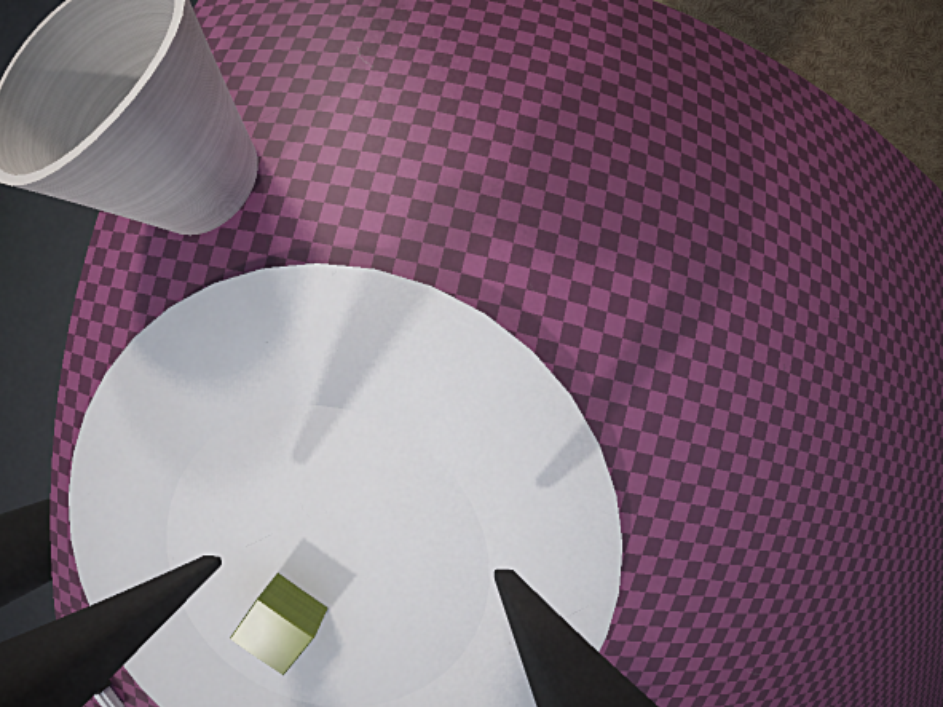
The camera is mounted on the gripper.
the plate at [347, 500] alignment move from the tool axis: left: 0.7 centimeters / up: 1.4 centimeters
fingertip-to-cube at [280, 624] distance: 4.6 centimeters
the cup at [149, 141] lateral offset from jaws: left: 5.2 centimeters
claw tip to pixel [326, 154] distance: 16.2 centimeters
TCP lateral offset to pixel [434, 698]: right: 2.7 centimeters
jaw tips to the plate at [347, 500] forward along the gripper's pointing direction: 4.0 centimeters
